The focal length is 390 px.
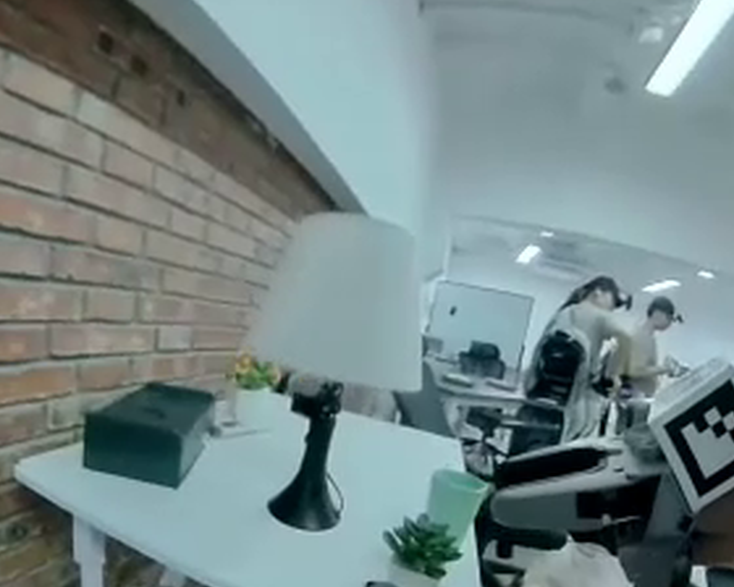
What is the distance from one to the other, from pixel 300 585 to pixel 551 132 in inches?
156.58

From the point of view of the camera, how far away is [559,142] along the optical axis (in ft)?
11.46

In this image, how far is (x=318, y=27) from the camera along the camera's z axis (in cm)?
92.7

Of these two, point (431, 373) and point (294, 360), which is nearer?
point (294, 360)

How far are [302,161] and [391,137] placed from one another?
75.6 centimetres

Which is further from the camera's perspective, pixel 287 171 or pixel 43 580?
pixel 287 171

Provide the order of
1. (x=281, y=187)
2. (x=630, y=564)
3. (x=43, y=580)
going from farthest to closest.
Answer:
(x=281, y=187)
(x=43, y=580)
(x=630, y=564)

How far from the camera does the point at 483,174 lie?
3.63 m

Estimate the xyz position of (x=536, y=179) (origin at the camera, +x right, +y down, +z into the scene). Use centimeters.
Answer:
(148.0, -101.9, 356.1)

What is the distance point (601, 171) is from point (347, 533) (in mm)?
3928

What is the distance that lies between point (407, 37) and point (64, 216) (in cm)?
190.2

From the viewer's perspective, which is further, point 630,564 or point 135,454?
point 135,454

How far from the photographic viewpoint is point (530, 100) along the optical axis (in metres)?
3.49

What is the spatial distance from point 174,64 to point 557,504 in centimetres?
86.1

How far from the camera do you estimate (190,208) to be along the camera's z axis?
0.77 m

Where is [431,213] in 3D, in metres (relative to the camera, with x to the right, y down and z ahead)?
(0.555, -0.691, 3.566)

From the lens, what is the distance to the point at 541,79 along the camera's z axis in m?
3.20

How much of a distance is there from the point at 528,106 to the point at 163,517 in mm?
4025

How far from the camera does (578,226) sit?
355.0cm

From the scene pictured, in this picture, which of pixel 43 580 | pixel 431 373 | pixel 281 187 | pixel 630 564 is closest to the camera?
pixel 630 564

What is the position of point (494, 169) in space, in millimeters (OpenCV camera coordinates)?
(1121, -1104, 3606)

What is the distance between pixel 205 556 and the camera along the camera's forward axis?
0.32m

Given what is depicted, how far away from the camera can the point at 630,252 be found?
369.1cm
